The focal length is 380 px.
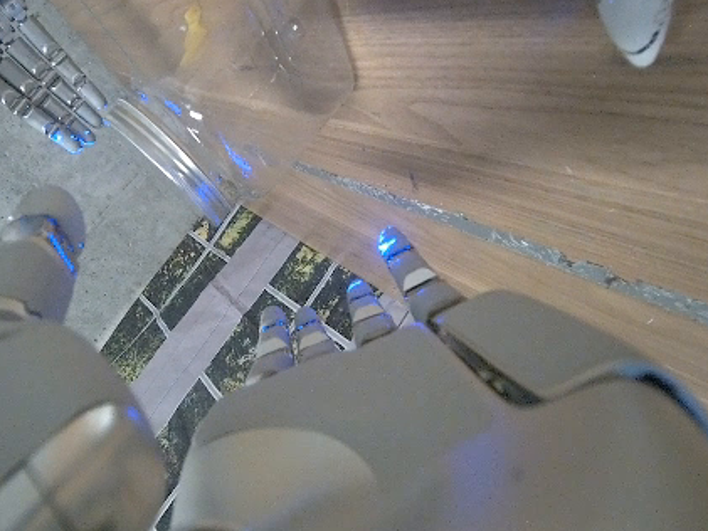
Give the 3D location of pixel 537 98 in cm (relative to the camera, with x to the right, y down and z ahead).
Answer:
(8.0, -6.8, 17.8)

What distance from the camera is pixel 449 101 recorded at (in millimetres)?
212

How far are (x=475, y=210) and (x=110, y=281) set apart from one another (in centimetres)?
89.6

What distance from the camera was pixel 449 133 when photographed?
0.757ft

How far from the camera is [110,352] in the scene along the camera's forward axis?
0.833 meters

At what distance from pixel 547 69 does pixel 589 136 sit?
3.4 cm

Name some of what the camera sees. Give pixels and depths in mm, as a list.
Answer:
- jar [261,41]: 198 mm

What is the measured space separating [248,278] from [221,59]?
605 millimetres

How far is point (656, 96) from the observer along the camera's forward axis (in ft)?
0.488

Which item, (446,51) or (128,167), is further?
(128,167)

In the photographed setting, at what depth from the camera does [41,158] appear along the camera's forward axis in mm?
692

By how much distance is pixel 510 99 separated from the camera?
18.7 centimetres

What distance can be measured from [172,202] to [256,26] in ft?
2.674

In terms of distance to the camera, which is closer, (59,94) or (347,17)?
(347,17)

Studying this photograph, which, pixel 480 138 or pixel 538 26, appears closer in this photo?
pixel 538 26

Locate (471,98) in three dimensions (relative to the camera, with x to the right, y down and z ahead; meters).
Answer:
(0.058, -0.079, 0.200)

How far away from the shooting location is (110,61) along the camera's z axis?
26.57 inches

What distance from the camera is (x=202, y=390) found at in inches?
25.60
